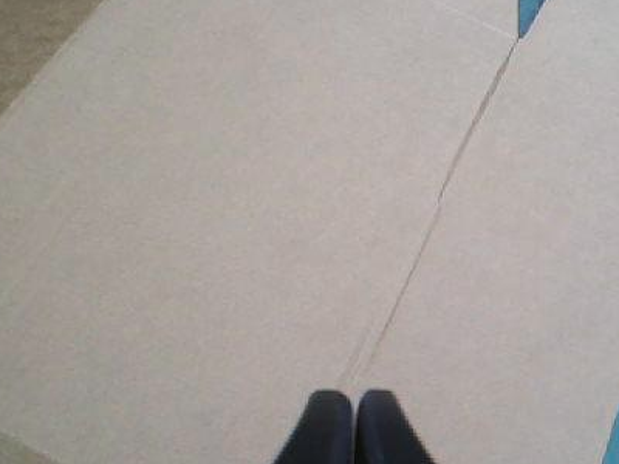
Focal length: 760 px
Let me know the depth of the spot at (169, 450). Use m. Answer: Roughly 0.283 m
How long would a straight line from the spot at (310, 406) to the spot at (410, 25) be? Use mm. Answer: Roughly 322 mm
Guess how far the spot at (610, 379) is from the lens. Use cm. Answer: Roughly 30.4 cm
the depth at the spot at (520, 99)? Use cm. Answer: Roughly 37.4 cm
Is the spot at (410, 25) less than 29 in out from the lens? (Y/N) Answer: Y
